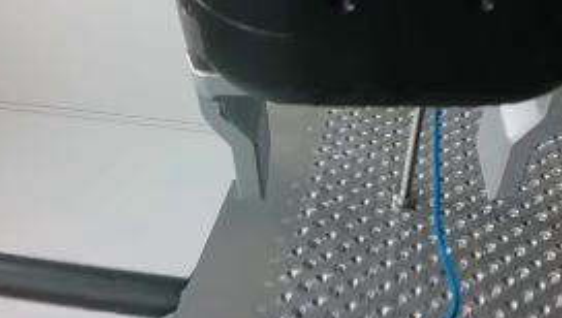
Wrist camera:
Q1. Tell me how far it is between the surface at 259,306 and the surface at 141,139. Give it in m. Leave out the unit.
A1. 1.39

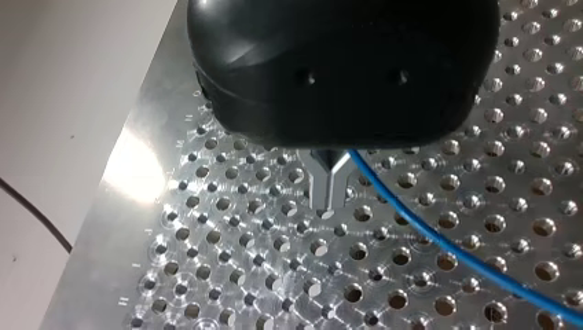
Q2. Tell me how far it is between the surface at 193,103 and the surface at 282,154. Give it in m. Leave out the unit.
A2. 0.08

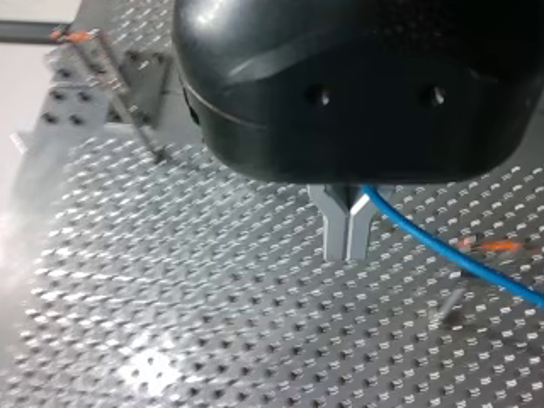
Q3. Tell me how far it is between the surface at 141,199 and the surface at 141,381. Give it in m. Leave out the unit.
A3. 0.17

